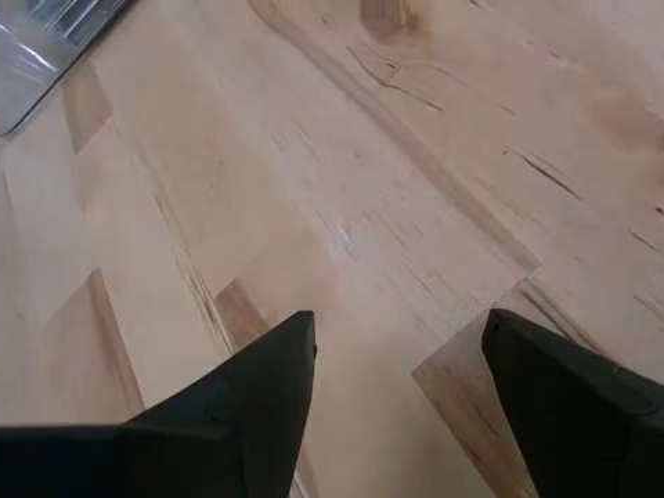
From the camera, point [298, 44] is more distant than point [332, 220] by 3.0 cm.
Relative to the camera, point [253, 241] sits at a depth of 15.6 cm.
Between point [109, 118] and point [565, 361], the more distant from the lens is point [109, 118].
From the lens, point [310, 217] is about 14.7 cm away.
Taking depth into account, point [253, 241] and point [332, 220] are 3.1 cm apart.
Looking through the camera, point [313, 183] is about 15.0 cm away.
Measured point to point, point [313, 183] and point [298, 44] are 6.1 cm apart.
